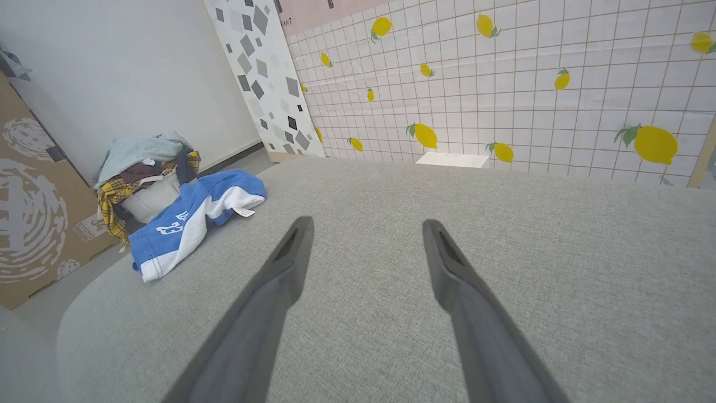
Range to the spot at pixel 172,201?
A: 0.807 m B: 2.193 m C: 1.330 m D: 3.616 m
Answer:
C: 1.330 m
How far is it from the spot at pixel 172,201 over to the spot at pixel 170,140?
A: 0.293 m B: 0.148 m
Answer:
A: 0.293 m
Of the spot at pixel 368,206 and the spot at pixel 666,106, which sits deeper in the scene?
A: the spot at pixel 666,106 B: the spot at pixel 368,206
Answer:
A: the spot at pixel 666,106
